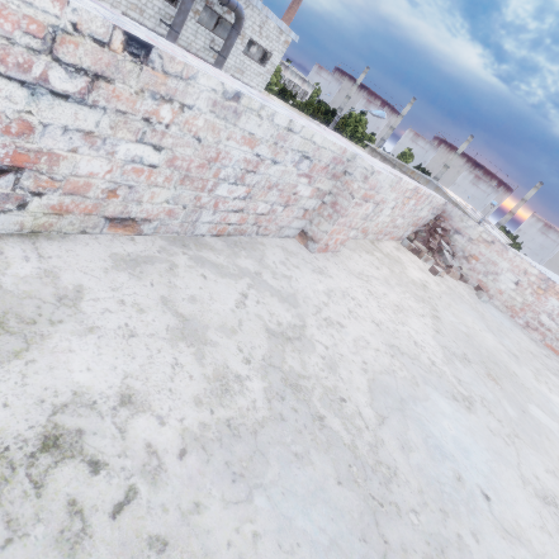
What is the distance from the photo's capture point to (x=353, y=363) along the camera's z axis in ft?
7.35

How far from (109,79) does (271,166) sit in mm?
1171

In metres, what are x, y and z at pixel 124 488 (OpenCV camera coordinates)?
(-0.39, 0.52, 0.98)

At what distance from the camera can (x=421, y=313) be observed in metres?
3.82

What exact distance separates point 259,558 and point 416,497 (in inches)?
33.9

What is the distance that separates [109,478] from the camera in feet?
3.20

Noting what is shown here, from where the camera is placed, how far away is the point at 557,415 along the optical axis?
380 cm

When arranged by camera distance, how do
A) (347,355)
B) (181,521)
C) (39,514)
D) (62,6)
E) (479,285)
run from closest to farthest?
(39,514) < (181,521) < (62,6) < (347,355) < (479,285)

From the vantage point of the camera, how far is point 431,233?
6.67m

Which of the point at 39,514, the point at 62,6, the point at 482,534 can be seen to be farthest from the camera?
the point at 482,534

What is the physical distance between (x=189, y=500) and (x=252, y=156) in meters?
1.68

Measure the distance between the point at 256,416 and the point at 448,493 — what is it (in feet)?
3.26

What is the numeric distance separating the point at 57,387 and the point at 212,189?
4.34ft

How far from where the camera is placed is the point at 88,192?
157 cm

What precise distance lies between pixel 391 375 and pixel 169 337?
1428 millimetres

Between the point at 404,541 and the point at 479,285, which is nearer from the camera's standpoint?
the point at 404,541

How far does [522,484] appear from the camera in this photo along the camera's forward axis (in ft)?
7.53

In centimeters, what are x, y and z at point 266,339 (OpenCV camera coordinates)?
(-6, 28, 191)

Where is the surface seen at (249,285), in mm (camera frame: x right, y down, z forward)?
(-173, 37, 2234)

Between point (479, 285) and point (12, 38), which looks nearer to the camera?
point (12, 38)

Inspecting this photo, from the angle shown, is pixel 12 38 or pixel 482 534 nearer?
pixel 12 38

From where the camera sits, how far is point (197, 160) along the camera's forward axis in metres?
1.89

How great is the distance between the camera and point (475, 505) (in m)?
1.86
